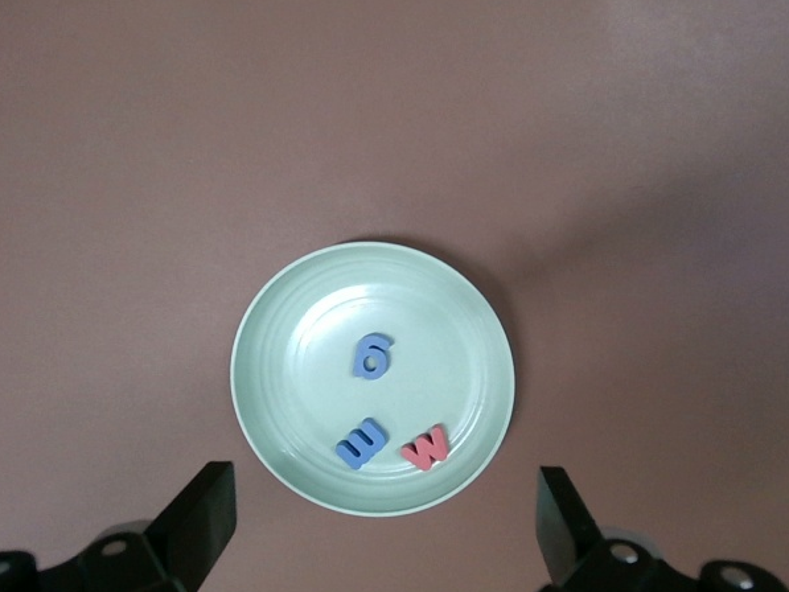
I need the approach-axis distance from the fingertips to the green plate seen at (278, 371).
The forward distance from the fingertips along the approach axis to the green plate seen at (278, 371) is 8.4 inches.
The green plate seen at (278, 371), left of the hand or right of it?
Horizontally, the green plate seen at (278, 371) is offset from the gripper to the left.
